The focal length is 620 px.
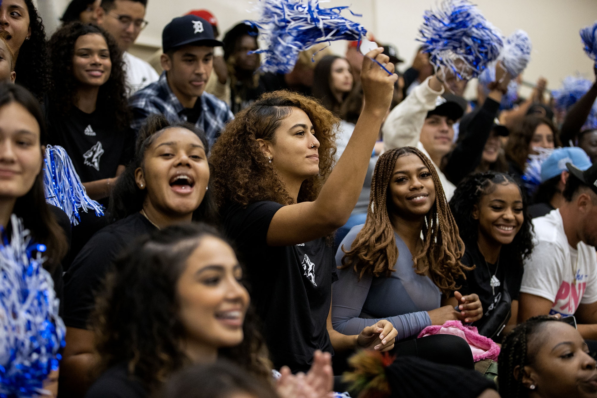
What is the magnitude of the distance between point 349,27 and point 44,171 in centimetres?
158

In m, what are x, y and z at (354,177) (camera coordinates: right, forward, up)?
(0.21, 2.30, 0.08)

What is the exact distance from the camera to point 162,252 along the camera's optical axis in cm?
179

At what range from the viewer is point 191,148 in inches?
102

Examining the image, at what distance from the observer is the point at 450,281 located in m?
3.47

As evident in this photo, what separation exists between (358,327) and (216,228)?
1.05 meters

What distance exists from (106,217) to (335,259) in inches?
48.5

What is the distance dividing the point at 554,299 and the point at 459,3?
2004mm

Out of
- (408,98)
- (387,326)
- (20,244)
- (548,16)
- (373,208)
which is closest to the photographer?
(20,244)

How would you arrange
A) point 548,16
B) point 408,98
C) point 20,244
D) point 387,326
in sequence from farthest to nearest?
point 548,16
point 408,98
point 387,326
point 20,244

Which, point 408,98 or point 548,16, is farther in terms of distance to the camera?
point 548,16

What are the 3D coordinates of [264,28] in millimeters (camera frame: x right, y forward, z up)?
(-166, 3033, 839)

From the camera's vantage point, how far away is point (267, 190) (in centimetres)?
282

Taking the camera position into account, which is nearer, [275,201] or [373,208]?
[275,201]

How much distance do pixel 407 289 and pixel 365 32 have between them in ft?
4.64

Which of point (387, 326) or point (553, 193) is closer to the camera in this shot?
point (387, 326)

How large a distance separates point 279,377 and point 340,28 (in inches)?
57.5

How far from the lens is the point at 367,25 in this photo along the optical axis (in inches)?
364

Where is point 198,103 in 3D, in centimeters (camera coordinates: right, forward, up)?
(-71, 436, 68)

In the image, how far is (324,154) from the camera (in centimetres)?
337

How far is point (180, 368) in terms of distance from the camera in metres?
1.70

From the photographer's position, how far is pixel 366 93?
7.71ft

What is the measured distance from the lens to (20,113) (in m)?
1.97
